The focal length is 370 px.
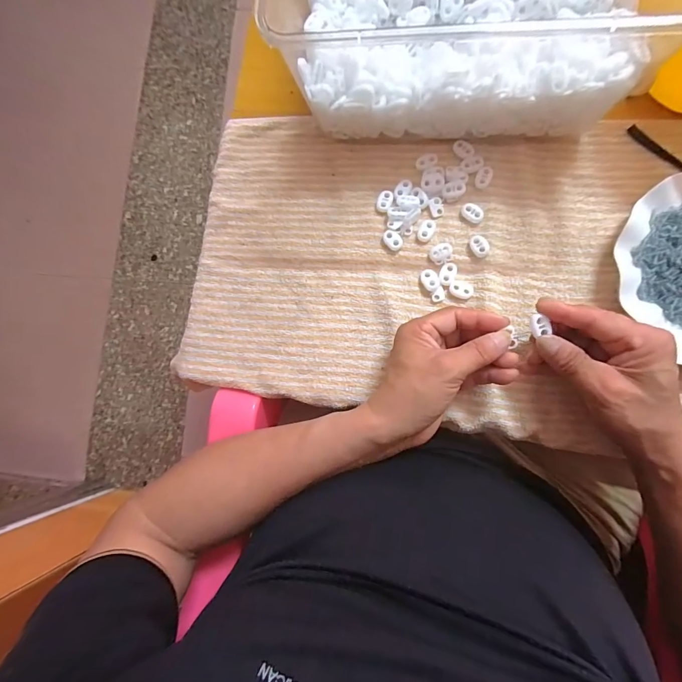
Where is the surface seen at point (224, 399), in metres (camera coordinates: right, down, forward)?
(-0.118, 0.059, 0.374)

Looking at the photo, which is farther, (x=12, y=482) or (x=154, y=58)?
(x=154, y=58)

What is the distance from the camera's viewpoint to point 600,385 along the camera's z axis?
27.1cm

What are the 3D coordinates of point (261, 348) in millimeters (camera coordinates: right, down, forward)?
(-81, 7, 377)

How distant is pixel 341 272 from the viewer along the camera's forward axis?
0.375 m

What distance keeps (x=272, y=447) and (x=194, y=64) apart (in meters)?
1.177

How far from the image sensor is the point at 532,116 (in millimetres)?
321

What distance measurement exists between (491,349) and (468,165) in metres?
0.196

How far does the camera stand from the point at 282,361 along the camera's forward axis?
37.3 centimetres

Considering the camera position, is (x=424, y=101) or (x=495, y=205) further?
(x=495, y=205)

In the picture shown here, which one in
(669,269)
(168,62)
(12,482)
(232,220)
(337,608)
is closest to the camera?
(337,608)

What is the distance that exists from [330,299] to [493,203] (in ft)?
0.605

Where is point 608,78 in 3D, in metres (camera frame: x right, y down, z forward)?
(0.203, -0.200, 0.282)

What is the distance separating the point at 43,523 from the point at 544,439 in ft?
2.672

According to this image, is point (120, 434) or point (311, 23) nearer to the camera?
point (311, 23)

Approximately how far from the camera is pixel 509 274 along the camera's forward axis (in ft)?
1.161

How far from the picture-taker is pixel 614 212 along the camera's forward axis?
0.350 m

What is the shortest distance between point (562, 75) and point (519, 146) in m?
0.071

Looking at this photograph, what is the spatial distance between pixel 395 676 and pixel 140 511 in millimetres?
224

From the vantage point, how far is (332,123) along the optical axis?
354mm

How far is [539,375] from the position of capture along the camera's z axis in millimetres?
331

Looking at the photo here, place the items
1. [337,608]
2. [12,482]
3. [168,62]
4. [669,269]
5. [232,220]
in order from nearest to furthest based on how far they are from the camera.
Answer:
[337,608] → [669,269] → [232,220] → [12,482] → [168,62]

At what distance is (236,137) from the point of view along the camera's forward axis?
0.404m
